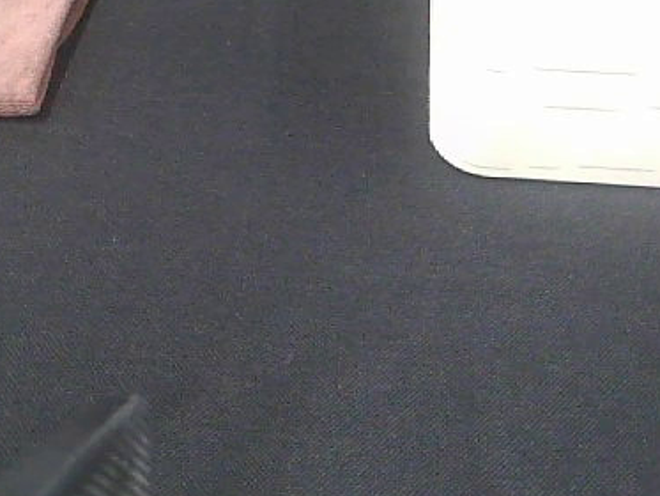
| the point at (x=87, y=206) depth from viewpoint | 456 mm. |
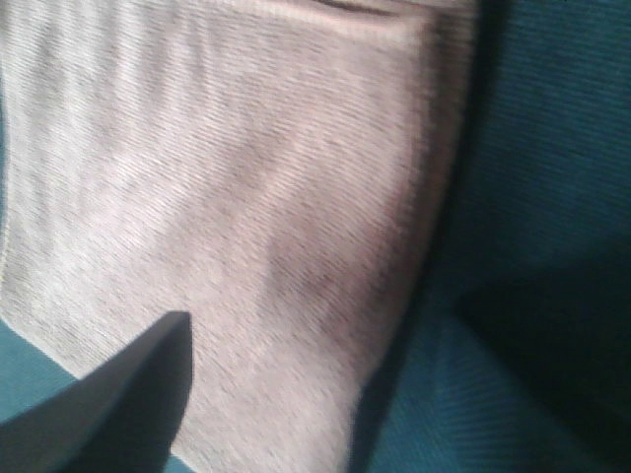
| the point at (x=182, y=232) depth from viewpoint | 150 mm. |
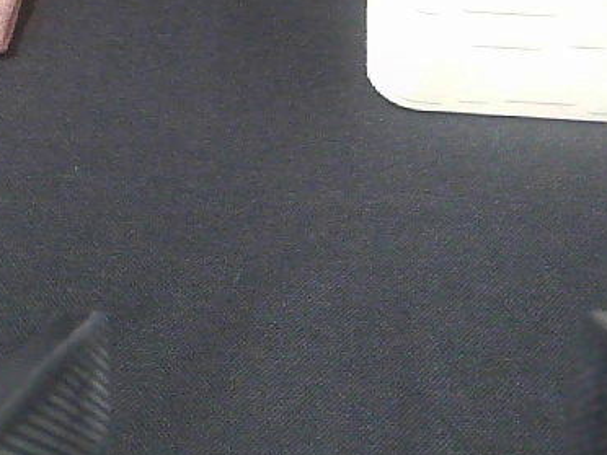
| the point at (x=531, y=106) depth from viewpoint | 451 mm. |
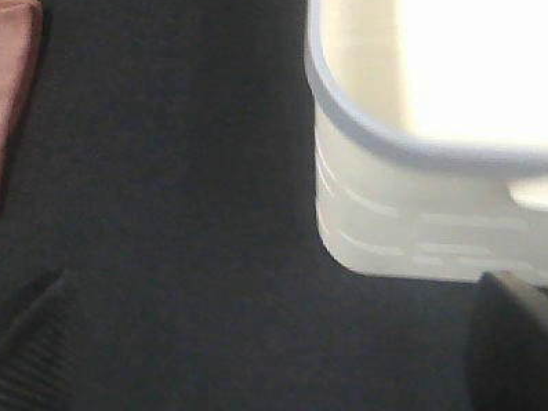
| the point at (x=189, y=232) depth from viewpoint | 453 mm. |
